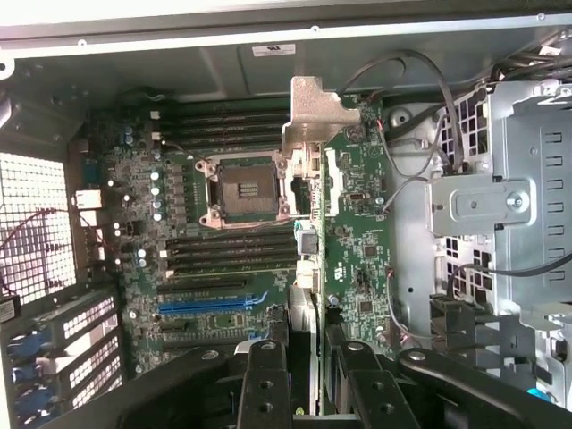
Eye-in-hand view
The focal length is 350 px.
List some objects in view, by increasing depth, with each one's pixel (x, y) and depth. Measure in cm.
black cable: [548, 267], 25.9 cm
metal drive cage: [62, 340], 26.6 cm
black RAM slot: [168, 117], 35.3 cm
blue expansion slot: [247, 303], 35.5 cm
black RAM slot: [186, 142], 35.5 cm
black RAM slot: [222, 131], 35.6 cm
black RAM slot: [197, 284], 35.7 cm
black RAM slot: [197, 256], 35.9 cm
green computer motherboard: [203, 242], 36.0 cm
black RAM slot: [222, 239], 36.0 cm
black RAM slot: [280, 241], 36.1 cm
black RAM slot: [168, 346], 36.2 cm
black RAM slot: [284, 256], 36.2 cm
black RAM slot: [289, 261], 36.3 cm
black cable: [407, 127], 37.4 cm

